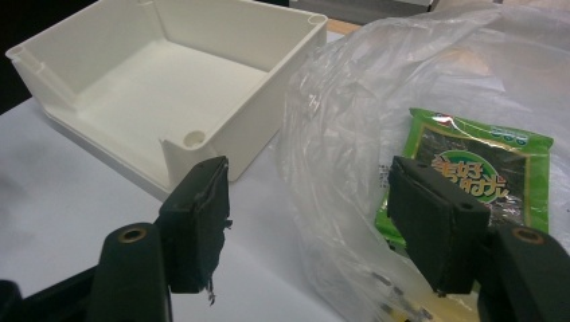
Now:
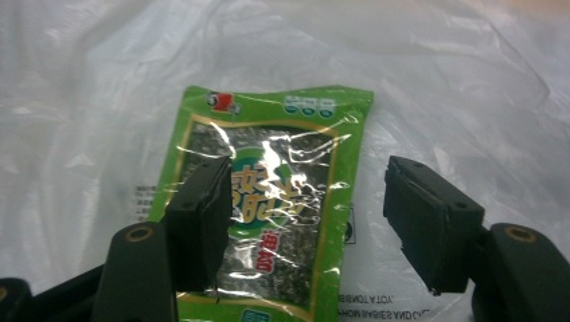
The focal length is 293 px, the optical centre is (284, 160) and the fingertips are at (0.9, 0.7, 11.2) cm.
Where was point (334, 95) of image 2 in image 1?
[527, 133]
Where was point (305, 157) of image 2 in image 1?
[506, 165]
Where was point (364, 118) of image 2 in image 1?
[548, 152]
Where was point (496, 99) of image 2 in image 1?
out of view
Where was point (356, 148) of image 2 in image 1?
[545, 168]
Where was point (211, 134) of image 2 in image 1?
[436, 138]
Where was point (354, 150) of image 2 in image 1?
[543, 169]
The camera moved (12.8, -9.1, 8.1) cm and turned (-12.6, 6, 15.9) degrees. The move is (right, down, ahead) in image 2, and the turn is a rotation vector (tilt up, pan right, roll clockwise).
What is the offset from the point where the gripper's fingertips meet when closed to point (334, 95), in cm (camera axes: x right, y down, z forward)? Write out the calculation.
Match in image 1: (527, 133)
Lens distortion: small
Without the rotation = (527, 133) rotated by (12.6, -6, -15.9) degrees = (469, 9)
Disparity in x = 469 - 334 = 135 px
Pixels from centre = 469 - 284 = 185 px
Depth = (focal length × move right - pixels from centre × move ahead) / disparity = (293 × 12.8 - 185 × 8.1) / 135 = (3750.4 - 1498.5) / 135 = 2251.9 / 135 = 16.7 cm
Right of the camera = (x - centre x) × depth / focal length = (334 - 284) × 16.7 / 293 = 2.8 cm
Down from the camera = (y - centre y) × depth / focal length = (95 - 160) × 16.7 / 293 = -3.7 cm
Offset = (right, down, depth) - fingertips = (2.8, -3.7, 16.7) - (0.9, 0.7, 11.2) = (1.9, -4.4, 5.5) cm
Between the fingers? no
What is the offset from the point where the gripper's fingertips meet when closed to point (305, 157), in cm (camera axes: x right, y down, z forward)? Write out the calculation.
Match in image 1: (506, 165)
Lens distortion: small
Without the rotation = (506, 165) rotated by (12.6, -6, -15.9) degrees = (454, 46)
Disparity in x = 454 - 305 = 149 px
Pixels from centre = 454 - 284 = 170 px
Depth = (focal length × move right - pixels from centre × move ahead) / disparity = (293 × 12.8 - 170 × 8.1) / 149 = (3750.4 - 1377) / 149 = 2373.4 / 149 = 15.9 cm
Right of the camera = (x - centre x) × depth / focal length = (305 - 284) × 15.9 / 293 = 1.1 cm
Down from the camera = (y - centre y) × depth / focal length = (157 - 160) × 15.9 / 293 = -0.2 cm
Offset = (right, down, depth) - fingertips = (1.1, -0.2, 15.9) - (0.9, 0.7, 11.2) = (0.2, -0.9, 4.7) cm
Between the fingers? no
